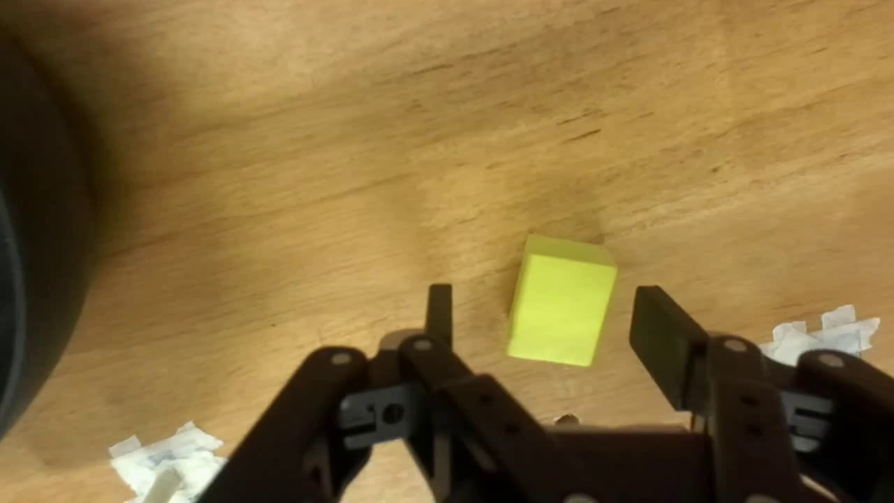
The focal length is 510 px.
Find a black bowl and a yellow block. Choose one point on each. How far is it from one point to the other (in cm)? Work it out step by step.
Black bowl: pixel (41, 209), depth ≈ 11.7 cm
Yellow block: pixel (562, 304), depth ≈ 15.8 cm
Difference in the image plane ≈ 13.0 cm
Depth difference = 15.8 − 11.7 = 4.1 cm
Straight-line distance = √(difference in the image plane² + depth difference²) = √(13.0² + 4.1²) = 13.6 cm
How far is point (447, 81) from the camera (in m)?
0.165
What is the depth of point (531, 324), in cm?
16.0
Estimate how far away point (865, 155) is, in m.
0.177
